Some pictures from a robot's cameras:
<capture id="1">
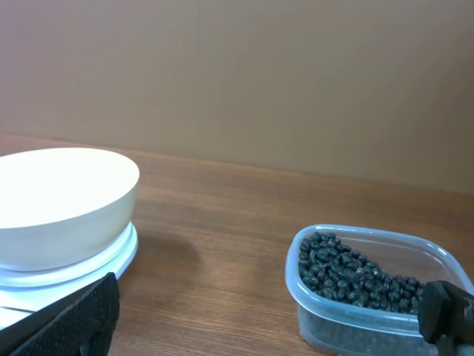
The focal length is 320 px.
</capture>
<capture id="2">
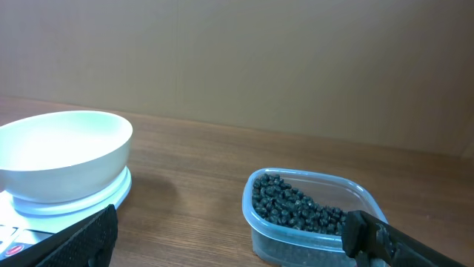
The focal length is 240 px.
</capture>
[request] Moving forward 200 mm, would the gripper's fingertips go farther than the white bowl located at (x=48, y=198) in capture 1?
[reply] nope
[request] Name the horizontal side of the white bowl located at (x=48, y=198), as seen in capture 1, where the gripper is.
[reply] right
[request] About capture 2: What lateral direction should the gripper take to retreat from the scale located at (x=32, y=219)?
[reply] right
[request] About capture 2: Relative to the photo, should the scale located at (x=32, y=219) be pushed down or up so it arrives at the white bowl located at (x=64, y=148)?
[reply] up
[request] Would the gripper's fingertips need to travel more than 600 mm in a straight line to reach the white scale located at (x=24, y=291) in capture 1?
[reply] nope
